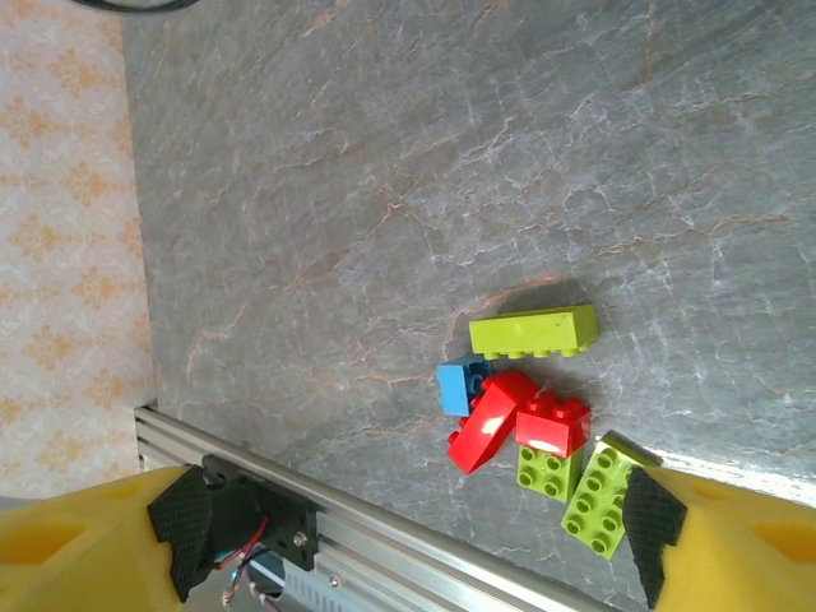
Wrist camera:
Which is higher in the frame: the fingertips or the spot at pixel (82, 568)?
In the frame, the fingertips appear higher than the spot at pixel (82, 568).
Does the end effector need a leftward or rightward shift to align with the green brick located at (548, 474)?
It's right for the green brick located at (548, 474).
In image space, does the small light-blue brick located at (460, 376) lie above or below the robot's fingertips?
The small light-blue brick located at (460, 376) appears above the robot's fingertips in the photo.
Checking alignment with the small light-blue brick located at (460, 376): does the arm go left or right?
Right, judging by the image.
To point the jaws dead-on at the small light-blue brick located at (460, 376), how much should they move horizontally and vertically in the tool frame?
Move 2.8 centimeters to the right and 10.0 centimeters down.
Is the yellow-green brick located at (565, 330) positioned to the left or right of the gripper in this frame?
Looks like right.
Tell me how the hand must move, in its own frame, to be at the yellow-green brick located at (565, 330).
The TCP reaches the yellow-green brick located at (565, 330) after a tool-frame translation of 7.7 centimeters to the right, 5.2 centimeters down and 15.4 centimeters forward.
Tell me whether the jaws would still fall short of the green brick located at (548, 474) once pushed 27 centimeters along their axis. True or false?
False.
